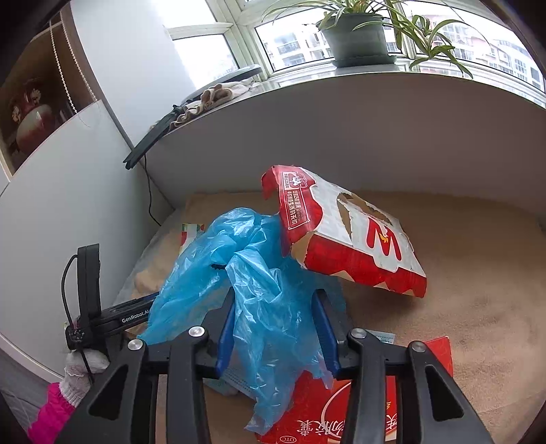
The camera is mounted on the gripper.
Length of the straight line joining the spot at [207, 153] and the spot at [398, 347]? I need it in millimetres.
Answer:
377 millimetres.
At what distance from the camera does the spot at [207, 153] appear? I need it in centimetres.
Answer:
34.1 centimetres.
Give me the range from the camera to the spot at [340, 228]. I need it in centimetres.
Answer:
12.3 centimetres.
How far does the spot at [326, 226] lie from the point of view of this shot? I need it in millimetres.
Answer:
119 millimetres.
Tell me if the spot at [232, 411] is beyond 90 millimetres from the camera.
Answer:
Yes.
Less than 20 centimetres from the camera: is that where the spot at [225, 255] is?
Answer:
Yes.
